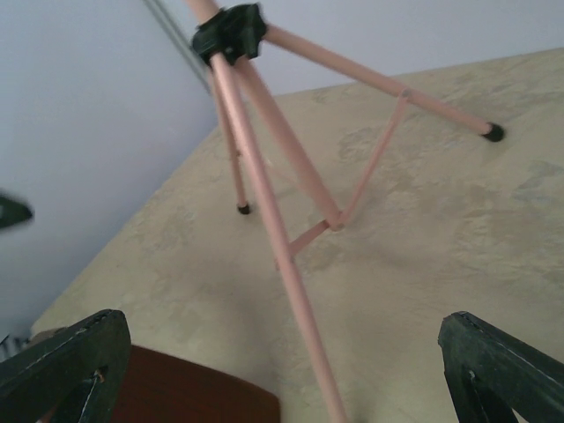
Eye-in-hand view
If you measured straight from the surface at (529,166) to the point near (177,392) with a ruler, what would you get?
approx 38.8cm
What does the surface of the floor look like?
mottled beige
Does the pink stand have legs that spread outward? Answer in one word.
Yes
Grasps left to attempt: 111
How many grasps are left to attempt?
There are 111 grasps left to attempt.
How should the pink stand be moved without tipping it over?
Grip it firmly by its central pole and lift it straight up, keeping it upright.
